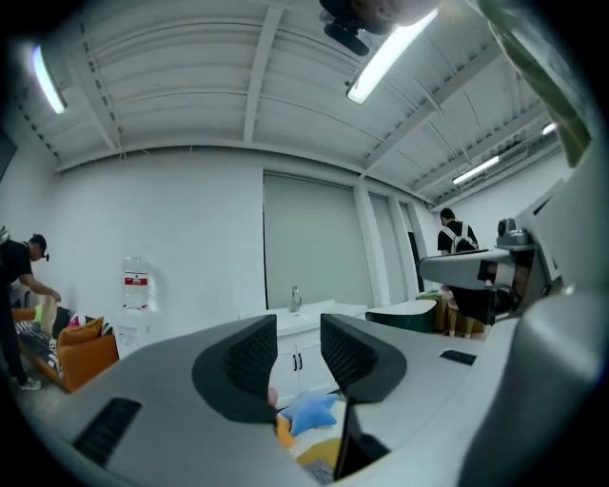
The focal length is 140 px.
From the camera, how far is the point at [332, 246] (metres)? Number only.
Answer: 1.90
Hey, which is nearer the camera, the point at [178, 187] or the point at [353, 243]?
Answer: point at [178, 187]
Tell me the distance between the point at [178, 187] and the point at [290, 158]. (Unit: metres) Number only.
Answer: 1.48
